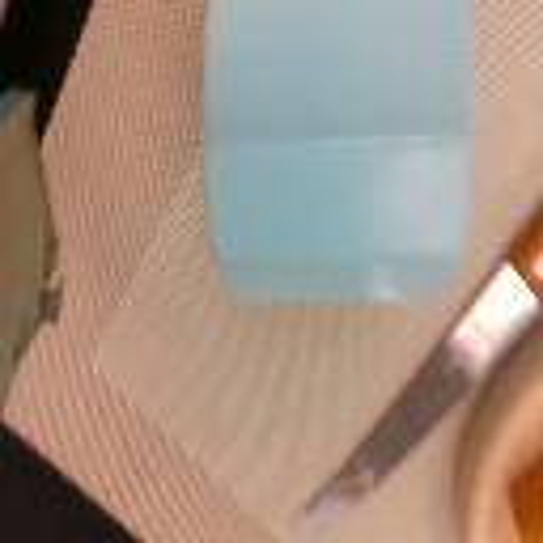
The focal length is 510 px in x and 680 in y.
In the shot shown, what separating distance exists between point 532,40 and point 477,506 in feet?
0.439

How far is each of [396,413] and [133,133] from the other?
12.7cm

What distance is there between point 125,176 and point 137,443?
0.079 m

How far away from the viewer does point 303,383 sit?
0.641 ft

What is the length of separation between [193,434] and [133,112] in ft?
0.303

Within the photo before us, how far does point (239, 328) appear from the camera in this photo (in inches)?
7.18

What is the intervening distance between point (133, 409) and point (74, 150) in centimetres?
7.3

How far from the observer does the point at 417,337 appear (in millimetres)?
194

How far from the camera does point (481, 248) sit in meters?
0.181

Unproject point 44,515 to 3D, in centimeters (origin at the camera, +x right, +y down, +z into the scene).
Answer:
(-8.9, 7.0, 20.4)

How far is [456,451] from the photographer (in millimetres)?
218

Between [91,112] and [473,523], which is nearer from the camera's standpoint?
[91,112]

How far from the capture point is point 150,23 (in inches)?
5.78

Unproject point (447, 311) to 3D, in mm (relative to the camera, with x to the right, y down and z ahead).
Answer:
(65, 10, 191)

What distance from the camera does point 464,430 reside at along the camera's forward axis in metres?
0.212

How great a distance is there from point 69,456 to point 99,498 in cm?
1.9

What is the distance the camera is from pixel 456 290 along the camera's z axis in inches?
7.42

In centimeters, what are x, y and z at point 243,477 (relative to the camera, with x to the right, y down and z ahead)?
(-1.1, 6.0, 20.7)

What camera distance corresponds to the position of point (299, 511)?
217mm
